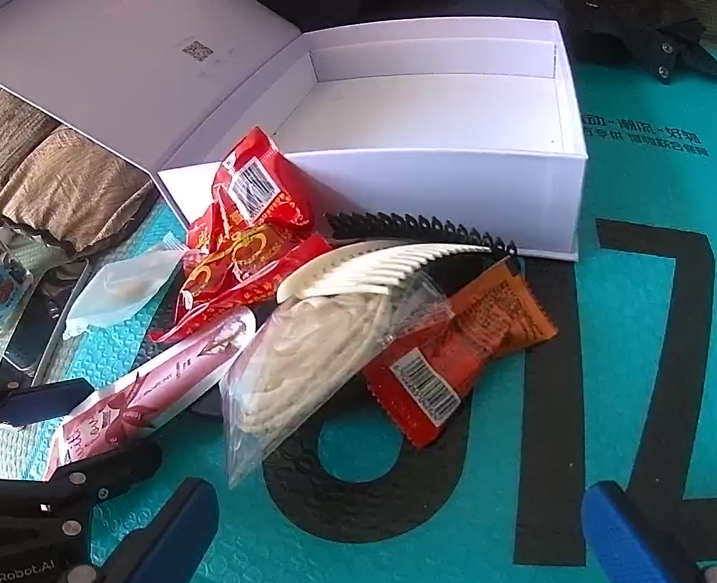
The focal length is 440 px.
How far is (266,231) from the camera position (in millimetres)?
190

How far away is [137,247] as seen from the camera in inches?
11.64

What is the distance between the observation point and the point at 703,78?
0.311 metres

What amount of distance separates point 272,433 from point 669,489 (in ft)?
0.469

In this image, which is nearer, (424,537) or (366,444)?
(424,537)

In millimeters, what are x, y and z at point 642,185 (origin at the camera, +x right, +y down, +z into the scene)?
(171, -72, 222)

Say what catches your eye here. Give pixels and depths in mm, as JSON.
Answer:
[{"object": "open white box", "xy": [439, 183], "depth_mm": 187}, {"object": "black comb", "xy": [424, 229], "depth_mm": 200}, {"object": "teal mat", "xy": [687, 361], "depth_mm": 149}, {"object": "white comb", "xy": [375, 268], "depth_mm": 146}, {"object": "orange sachet", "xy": [460, 353], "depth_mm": 161}]

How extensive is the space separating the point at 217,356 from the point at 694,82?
484mm

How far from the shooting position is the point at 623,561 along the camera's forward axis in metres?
0.068

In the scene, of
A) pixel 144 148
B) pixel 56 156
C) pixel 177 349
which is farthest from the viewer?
pixel 56 156

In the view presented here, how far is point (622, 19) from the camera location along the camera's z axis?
289mm

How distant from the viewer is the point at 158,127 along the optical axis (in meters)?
0.241

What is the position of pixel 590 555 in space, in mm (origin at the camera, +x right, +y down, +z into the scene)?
(77, 87, 111)

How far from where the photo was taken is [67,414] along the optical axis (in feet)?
0.614

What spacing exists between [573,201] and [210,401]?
0.179m

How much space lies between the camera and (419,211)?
0.202m

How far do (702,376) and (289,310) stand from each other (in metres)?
0.173

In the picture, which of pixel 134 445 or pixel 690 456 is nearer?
pixel 690 456
